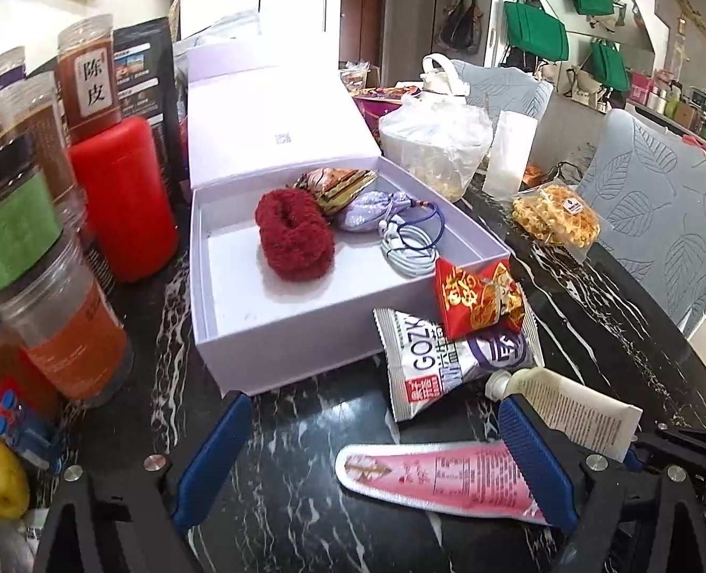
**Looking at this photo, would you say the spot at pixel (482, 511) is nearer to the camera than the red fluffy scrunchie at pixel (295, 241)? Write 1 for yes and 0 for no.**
1

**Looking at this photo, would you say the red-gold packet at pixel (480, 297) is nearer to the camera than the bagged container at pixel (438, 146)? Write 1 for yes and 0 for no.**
1

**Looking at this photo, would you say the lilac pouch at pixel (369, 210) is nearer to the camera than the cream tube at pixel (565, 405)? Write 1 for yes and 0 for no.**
0

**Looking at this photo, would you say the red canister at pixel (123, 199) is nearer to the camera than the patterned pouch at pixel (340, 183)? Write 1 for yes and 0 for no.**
1

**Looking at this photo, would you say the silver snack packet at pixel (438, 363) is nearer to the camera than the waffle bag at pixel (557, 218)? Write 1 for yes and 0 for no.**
1

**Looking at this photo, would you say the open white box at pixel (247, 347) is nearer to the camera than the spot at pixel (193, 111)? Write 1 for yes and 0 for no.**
1

